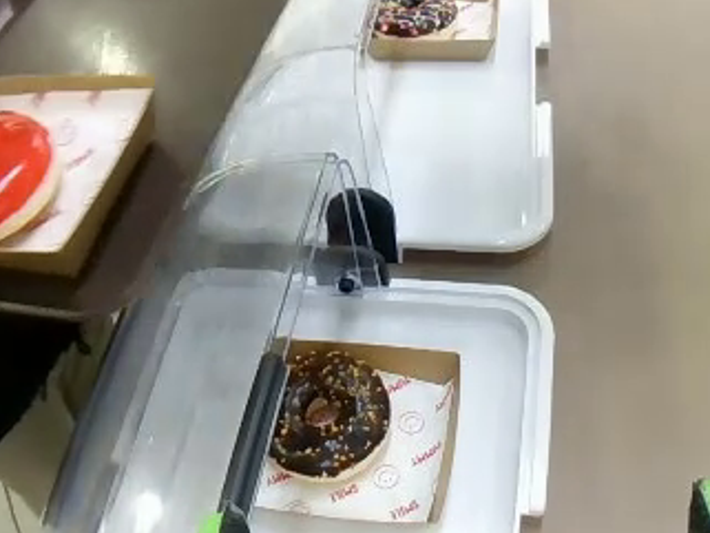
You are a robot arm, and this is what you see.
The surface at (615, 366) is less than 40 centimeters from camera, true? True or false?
False.
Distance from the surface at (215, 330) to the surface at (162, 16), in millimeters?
Somewhere around 236 millimeters.
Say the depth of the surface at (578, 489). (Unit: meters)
The camera is 0.508 meters from the surface at (578, 489).
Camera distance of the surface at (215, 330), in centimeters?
The surface at (215, 330) sits about 60.7 centimeters away.
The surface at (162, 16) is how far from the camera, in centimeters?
The camera is 52.6 centimeters from the surface at (162, 16).
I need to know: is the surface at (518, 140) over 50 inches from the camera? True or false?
False.
